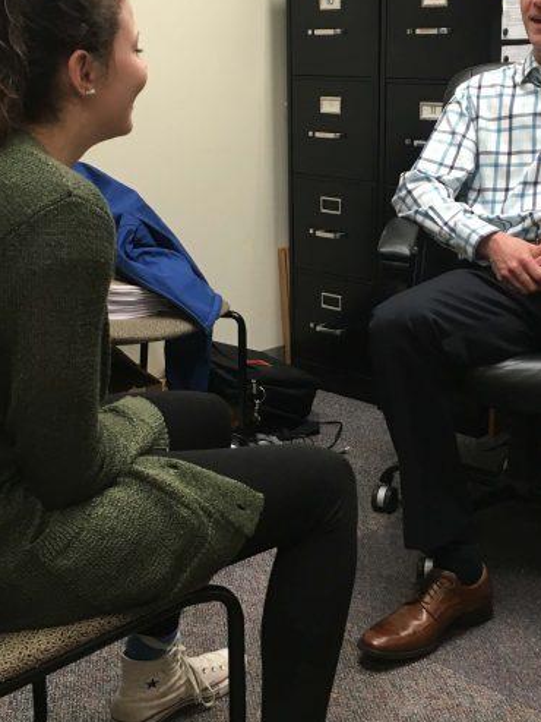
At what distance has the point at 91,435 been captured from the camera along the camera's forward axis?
1.10m

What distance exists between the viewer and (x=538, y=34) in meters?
2.20

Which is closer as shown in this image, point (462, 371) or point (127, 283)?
point (462, 371)

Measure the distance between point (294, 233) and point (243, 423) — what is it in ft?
2.83

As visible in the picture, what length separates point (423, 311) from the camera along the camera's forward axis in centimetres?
199

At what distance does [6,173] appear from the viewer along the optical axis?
1050 mm

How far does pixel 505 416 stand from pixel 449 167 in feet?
2.05

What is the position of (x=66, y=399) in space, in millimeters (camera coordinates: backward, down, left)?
(-1051, 37, 201)

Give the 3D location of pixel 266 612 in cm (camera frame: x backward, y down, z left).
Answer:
(-133, 31, 0)

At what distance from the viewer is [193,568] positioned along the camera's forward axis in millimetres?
1186

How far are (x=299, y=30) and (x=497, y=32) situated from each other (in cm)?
69

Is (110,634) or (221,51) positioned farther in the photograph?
(221,51)

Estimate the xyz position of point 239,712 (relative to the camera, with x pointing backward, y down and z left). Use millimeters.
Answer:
(-1337, 435, 38)

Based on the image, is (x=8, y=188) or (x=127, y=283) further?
(x=127, y=283)

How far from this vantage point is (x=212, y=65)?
126 inches

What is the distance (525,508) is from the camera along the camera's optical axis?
249 cm

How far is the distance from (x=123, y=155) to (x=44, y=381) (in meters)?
2.09

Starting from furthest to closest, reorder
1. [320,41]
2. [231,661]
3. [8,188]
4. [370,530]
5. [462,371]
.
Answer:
[320,41]
[370,530]
[462,371]
[231,661]
[8,188]

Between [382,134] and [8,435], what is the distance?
2144 mm

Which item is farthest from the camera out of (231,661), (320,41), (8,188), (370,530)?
(320,41)

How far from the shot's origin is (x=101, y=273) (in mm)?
1057

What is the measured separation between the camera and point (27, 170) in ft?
3.45

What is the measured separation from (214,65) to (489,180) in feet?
4.02
